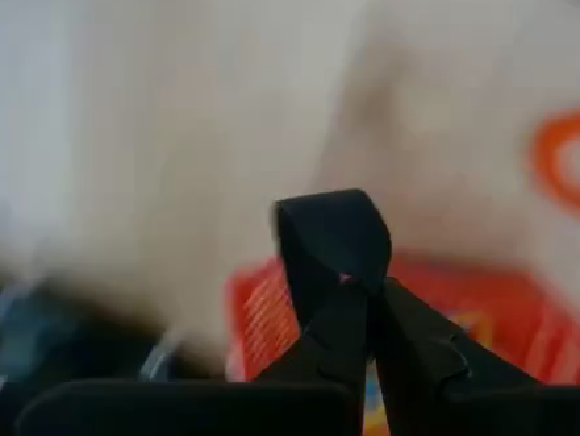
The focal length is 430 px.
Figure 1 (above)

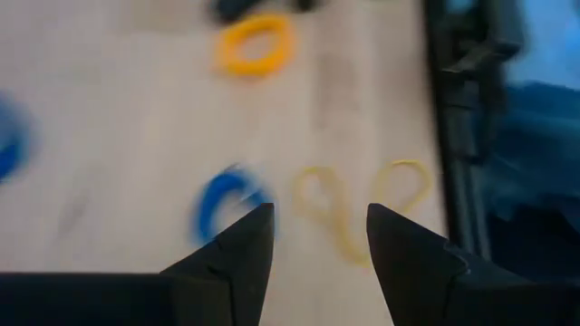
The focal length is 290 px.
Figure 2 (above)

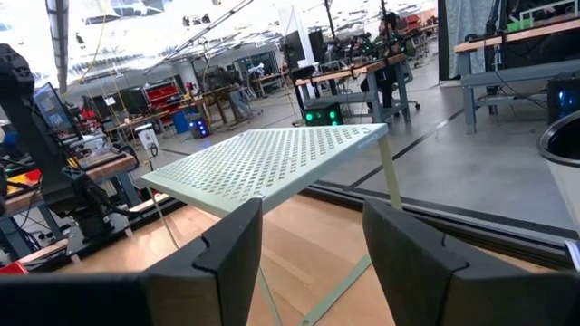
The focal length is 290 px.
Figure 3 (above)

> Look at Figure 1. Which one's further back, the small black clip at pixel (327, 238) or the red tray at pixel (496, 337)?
The red tray is further.
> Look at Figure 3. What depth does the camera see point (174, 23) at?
Looks like 426.1 centimetres.
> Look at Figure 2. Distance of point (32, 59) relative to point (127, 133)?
Estimated: 7.5 centimetres.
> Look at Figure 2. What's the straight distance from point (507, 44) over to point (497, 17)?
Close to 1.9 centimetres.
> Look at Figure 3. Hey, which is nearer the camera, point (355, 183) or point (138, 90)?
Looks like point (355, 183).
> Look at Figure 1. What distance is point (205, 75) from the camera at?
It's about 21.2 centimetres away.
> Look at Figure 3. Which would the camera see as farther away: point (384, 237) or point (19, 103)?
Point (19, 103) is more distant.
